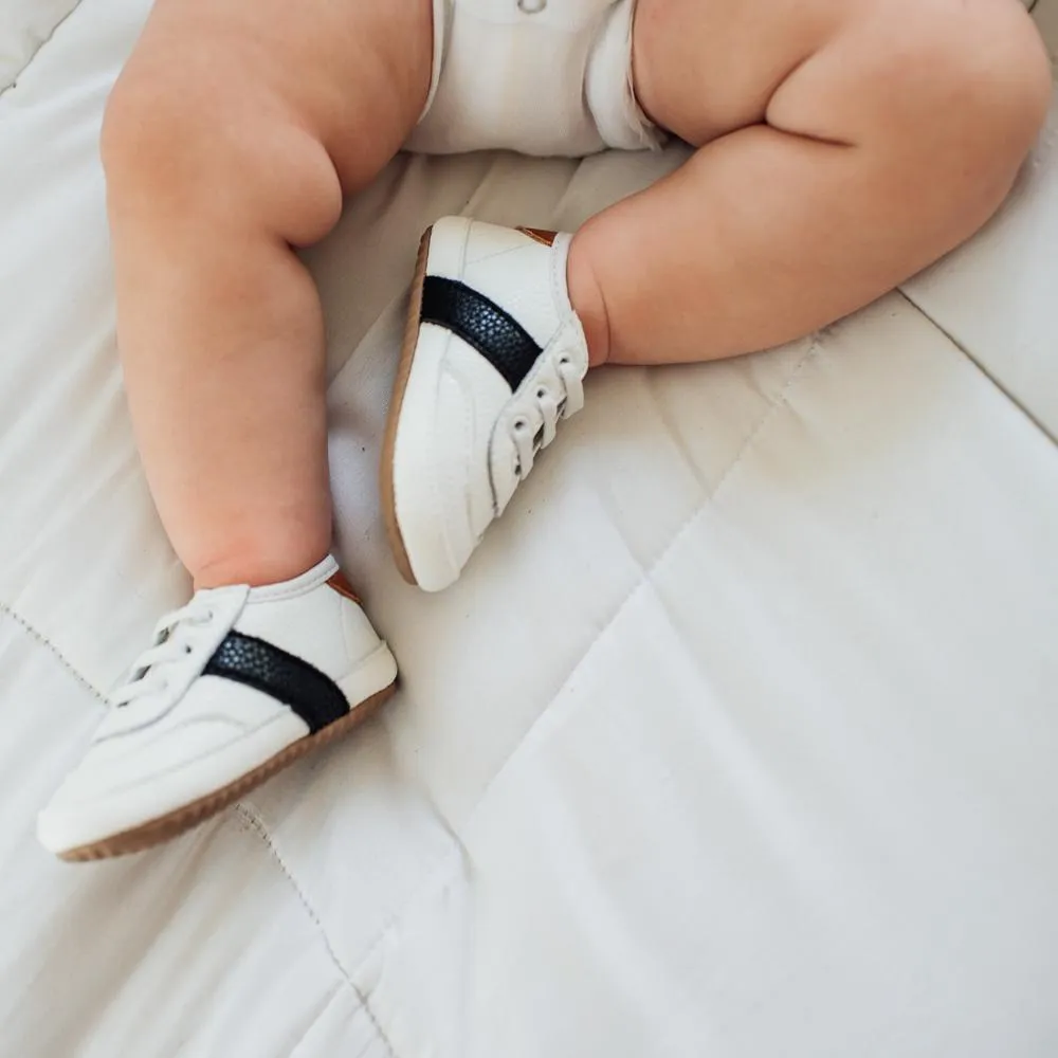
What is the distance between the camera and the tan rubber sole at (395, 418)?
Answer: About 48.5 cm.
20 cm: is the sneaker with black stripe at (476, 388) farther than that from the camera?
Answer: Yes.
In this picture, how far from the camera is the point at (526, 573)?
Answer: About 50.1 cm.
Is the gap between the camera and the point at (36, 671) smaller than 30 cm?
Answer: No.
